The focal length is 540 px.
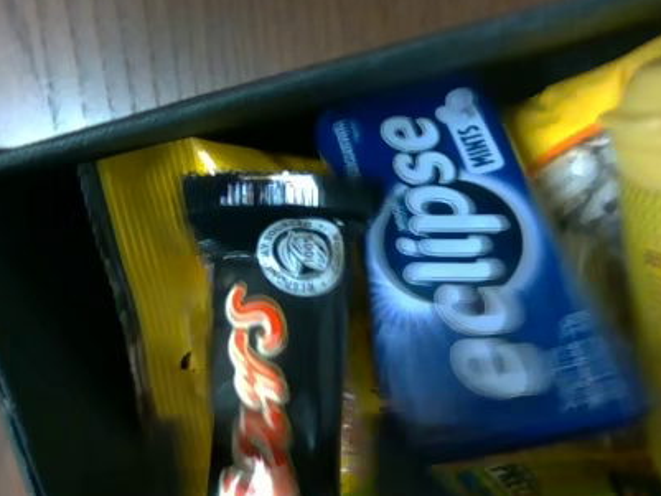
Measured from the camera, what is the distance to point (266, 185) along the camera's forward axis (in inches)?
4.00

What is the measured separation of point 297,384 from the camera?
9.5cm

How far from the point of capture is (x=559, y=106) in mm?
118

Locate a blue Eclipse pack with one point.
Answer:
(470, 262)

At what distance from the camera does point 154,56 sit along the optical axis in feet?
0.506

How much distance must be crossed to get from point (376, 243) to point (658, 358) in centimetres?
5.7

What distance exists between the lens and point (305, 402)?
9.5 centimetres

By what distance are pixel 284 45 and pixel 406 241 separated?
0.072 m

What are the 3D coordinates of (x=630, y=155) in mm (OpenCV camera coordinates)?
(52, -16, 101)

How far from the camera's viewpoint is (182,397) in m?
0.124

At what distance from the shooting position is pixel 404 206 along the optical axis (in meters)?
0.117

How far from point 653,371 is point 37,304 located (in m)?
0.123

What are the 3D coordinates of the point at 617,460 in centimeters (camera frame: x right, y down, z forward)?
(6.8, 5.1, 13.5)

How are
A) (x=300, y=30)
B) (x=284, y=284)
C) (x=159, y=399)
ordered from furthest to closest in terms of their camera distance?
1. (x=300, y=30)
2. (x=159, y=399)
3. (x=284, y=284)

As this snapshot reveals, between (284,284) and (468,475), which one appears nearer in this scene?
(284,284)

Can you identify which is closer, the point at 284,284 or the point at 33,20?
the point at 284,284

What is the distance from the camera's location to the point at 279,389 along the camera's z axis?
96 millimetres

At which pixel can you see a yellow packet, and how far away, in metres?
(142, 279), 0.116 metres

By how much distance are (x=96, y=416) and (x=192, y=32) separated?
108 millimetres
